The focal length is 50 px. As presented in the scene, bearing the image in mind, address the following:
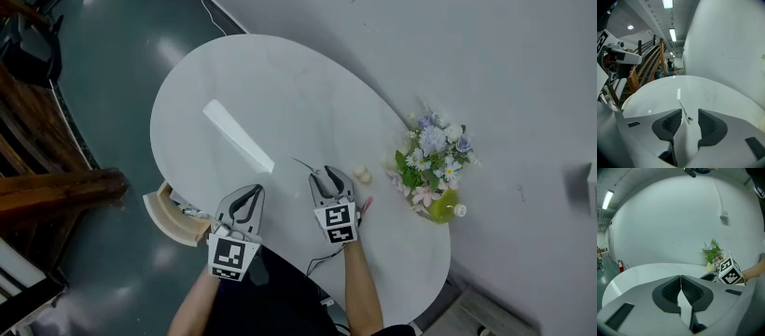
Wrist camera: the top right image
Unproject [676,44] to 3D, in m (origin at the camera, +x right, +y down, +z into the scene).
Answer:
(-0.455, -2.981, 3.205)

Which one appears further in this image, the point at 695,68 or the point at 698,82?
the point at 695,68

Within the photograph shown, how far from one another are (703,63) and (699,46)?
339mm

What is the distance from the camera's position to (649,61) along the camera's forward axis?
5.235 feet

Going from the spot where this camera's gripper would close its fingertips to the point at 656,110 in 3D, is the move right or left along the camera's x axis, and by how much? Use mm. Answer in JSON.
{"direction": "left", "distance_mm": 97}

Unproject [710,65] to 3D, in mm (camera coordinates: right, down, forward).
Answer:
(311, -203, 466)

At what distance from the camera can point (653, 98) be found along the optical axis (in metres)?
0.216

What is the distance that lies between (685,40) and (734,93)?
3.485 m

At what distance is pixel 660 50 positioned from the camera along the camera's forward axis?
7.467ft

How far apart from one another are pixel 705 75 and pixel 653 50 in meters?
2.273

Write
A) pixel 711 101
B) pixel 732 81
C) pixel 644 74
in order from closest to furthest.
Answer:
pixel 711 101
pixel 732 81
pixel 644 74

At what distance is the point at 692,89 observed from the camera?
25.9 centimetres

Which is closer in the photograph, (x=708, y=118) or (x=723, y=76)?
(x=708, y=118)

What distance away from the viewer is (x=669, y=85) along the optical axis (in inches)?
13.47

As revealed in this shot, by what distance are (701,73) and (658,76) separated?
1.901 metres

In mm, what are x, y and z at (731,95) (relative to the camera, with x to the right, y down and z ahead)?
(228, 56, 157)

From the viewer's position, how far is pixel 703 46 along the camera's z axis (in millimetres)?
550

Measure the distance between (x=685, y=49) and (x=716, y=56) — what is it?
262.8cm

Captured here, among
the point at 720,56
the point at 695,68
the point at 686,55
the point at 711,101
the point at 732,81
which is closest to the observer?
the point at 711,101

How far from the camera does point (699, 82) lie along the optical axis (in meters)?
0.338

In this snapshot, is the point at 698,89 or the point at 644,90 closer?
the point at 698,89

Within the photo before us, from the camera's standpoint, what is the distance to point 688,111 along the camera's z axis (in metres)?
0.138

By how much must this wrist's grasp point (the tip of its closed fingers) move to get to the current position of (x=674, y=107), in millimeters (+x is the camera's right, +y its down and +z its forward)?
(-36, 24, 56)

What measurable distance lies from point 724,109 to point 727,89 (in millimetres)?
160

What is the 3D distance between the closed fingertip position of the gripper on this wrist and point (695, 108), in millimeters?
57

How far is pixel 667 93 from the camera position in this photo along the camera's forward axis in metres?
0.254

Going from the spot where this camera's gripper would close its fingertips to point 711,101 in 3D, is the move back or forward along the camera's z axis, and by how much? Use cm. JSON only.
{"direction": "forward", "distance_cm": 5.4}
